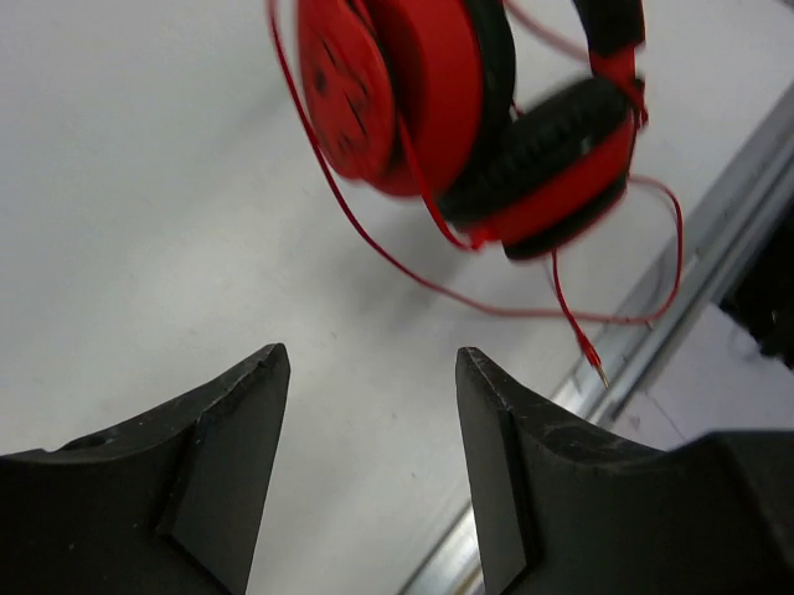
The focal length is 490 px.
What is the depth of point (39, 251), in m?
0.331
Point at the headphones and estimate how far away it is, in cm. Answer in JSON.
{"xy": [410, 79], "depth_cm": 17.2}
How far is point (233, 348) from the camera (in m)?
0.324
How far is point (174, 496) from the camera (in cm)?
7.5
